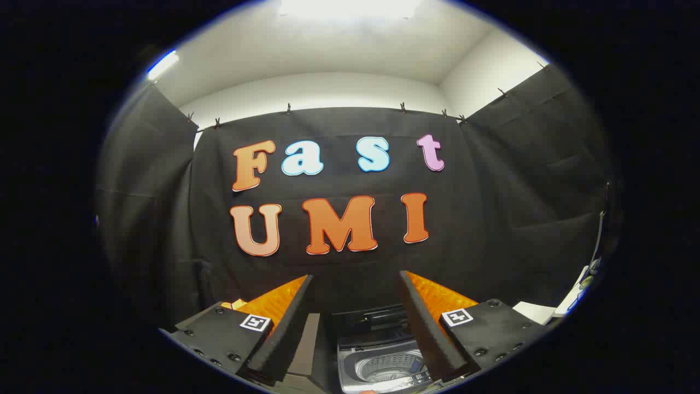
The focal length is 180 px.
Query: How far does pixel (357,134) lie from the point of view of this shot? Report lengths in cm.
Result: 105.6
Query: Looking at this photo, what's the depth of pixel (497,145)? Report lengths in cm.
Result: 90.2
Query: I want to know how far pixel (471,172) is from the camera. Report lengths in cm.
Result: 107.9
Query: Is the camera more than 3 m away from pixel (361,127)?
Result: No
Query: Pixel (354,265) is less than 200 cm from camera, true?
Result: Yes
